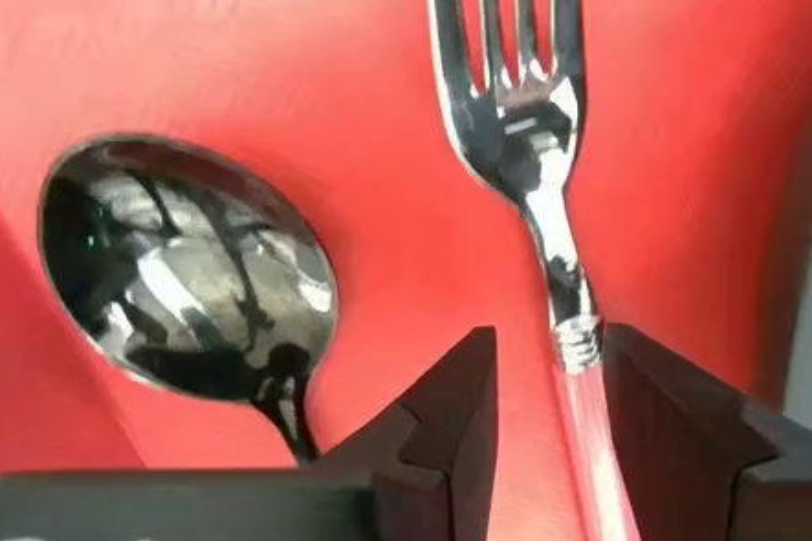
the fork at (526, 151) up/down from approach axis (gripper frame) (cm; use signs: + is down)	-3.5
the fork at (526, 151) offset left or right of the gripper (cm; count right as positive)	-0.4
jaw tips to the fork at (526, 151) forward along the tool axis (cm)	1.2
